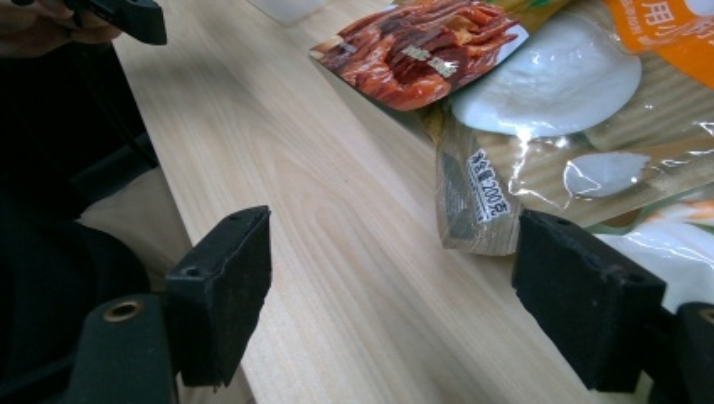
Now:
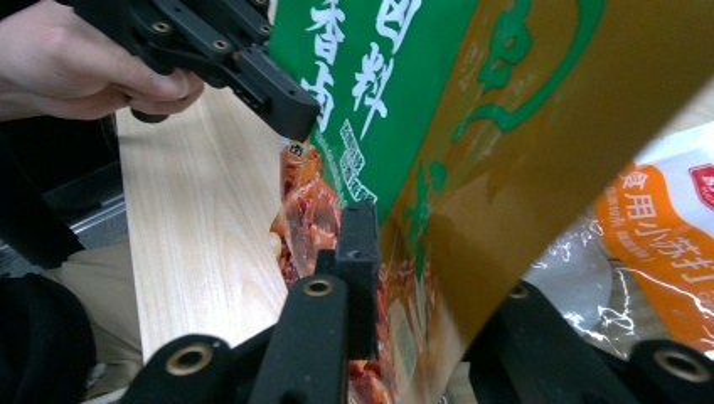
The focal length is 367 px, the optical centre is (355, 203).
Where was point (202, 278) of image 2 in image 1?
[234, 166]
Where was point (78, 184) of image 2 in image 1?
[78, 179]
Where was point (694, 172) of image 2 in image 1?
out of view
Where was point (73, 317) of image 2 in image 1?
[105, 248]
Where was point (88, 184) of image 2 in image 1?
[88, 179]
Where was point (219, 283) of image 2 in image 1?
[251, 166]
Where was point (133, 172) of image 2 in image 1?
[147, 97]
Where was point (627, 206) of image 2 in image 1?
[645, 11]
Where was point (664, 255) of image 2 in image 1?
[689, 33]
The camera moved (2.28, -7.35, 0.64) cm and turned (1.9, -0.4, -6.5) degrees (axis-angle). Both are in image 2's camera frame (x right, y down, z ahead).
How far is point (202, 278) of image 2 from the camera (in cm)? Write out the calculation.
In image 1: (234, 166)
Lens distortion: small
With the camera's turn undone = (234, 166) rotated by (-1.9, 0.4, 6.5) degrees = (241, 165)
Parallax in y = 165 - 278 = -113 px
Pixels from centre = 165 - 203 = -38 px
Depth = (focal length × move down - pixels from centre × move ahead) / parallax = (367 × (-7.35) - (-38) × 0.64) / (-113) = (-2697.45 - (-24.32)) / (-113) = -2673.13 / (-113) = 23.7 cm
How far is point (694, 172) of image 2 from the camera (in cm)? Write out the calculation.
In image 1: out of view, so can't triangulate
Depth ≈ 18.0 cm
